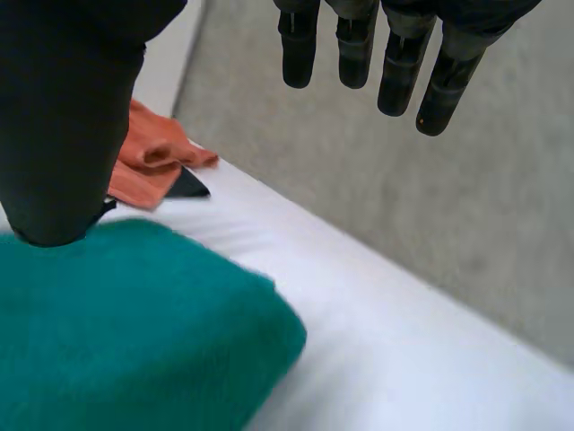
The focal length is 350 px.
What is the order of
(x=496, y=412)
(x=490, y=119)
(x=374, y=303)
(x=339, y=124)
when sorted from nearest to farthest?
(x=496, y=412)
(x=374, y=303)
(x=490, y=119)
(x=339, y=124)

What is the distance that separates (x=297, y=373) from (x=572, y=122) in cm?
52.3

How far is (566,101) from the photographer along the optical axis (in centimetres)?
50.2

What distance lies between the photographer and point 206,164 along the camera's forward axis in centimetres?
73.2

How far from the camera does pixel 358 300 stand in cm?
44.7

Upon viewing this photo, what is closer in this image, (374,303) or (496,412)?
(496,412)

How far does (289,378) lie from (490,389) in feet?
0.811

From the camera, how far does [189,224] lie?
455 mm

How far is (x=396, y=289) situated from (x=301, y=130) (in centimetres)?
37.4

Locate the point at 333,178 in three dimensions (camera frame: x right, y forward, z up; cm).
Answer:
(9.8, 70.6, 6.8)

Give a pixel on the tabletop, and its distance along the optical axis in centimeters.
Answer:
(430,359), 38.4 centimeters

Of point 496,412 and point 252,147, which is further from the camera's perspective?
point 252,147

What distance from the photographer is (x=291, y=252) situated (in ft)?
1.631

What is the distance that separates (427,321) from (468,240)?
0.614ft

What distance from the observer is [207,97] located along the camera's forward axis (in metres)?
0.869

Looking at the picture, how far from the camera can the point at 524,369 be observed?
45.8 centimetres

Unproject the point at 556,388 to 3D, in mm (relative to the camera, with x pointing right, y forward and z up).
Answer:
(346, 445, -223)

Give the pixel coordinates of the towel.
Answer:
(126, 332)

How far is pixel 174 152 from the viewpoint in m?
0.581
